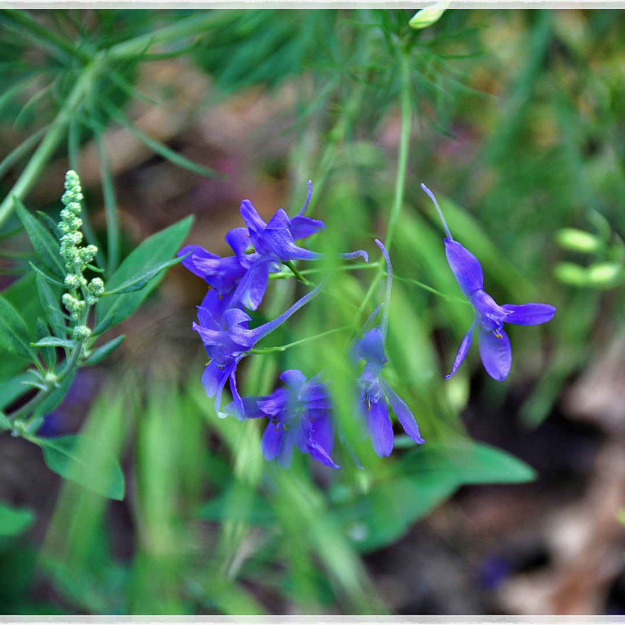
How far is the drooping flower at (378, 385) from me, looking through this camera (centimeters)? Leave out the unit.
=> 15.0
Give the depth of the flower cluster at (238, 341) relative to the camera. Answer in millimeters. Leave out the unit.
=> 146
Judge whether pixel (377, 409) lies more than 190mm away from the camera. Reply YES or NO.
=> NO
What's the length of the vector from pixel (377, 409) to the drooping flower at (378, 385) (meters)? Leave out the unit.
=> 0.005
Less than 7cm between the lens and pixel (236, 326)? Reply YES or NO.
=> NO
